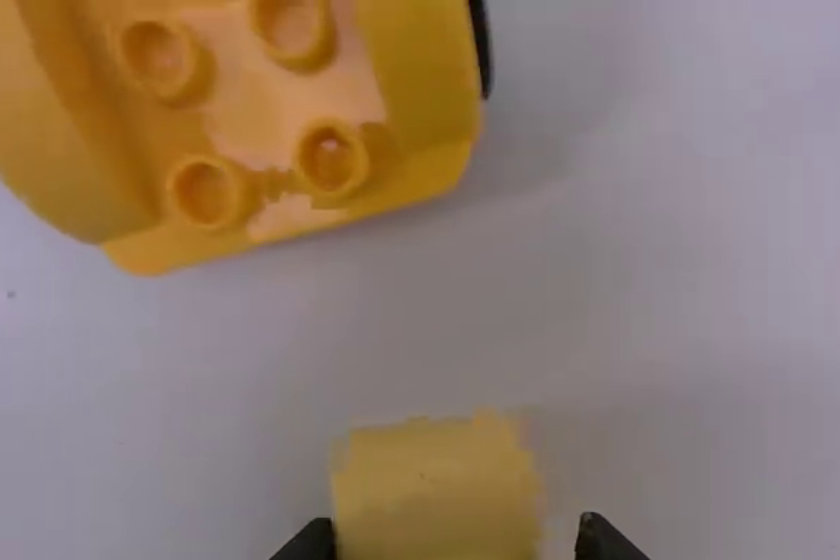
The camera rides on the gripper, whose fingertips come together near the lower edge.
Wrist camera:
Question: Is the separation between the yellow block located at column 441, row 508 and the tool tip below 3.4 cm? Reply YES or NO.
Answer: YES.

